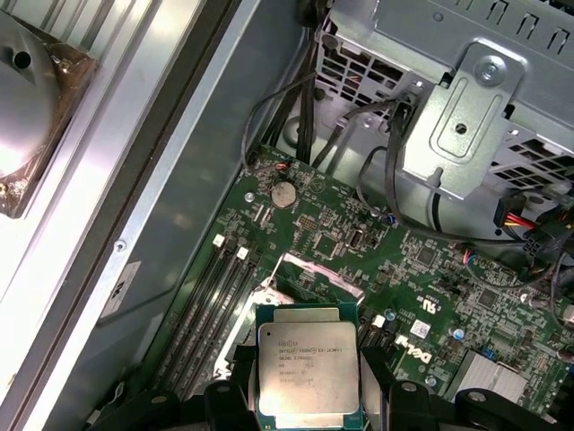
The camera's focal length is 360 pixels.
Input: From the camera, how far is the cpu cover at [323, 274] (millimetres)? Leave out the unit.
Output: 283
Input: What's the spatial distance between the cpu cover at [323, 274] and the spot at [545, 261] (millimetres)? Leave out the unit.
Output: 172
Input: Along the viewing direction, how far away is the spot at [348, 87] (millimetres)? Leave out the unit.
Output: 265
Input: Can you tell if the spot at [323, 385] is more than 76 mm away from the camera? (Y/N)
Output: Y
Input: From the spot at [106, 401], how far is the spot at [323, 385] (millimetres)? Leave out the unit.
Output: 197
